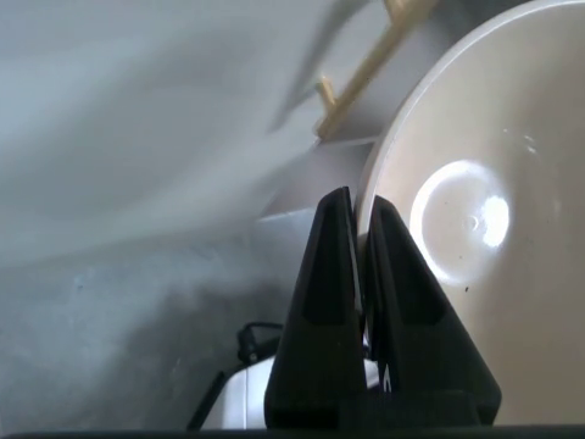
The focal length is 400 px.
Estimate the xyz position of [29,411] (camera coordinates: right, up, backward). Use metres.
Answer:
(-0.410, -0.301, -0.648)

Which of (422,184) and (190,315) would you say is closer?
(422,184)

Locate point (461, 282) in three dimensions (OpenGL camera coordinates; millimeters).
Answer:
(73, -27, -167)

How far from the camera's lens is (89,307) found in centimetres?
70.6

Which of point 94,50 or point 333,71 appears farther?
point 333,71

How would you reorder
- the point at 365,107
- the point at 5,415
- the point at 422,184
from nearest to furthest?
the point at 422,184 < the point at 365,107 < the point at 5,415

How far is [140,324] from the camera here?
28.64 inches

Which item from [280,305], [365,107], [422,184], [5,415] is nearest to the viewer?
[422,184]

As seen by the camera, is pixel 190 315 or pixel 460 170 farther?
pixel 190 315

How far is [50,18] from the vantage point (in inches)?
5.81

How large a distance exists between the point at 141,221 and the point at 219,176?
5.25 inches

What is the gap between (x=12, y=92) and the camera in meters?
0.184

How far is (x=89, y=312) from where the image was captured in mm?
704

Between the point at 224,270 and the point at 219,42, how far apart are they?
648 millimetres

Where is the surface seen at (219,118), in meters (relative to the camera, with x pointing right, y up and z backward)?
(-0.047, 0.065, -0.262)

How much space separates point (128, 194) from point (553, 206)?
32.1 cm

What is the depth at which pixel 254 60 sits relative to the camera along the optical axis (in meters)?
0.208

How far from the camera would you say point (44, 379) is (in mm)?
662

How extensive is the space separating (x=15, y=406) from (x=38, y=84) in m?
0.659

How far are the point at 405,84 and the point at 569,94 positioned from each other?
1.162 feet

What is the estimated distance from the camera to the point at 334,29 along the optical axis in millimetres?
200

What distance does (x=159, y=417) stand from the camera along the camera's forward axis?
0.703m

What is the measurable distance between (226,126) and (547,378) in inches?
9.18
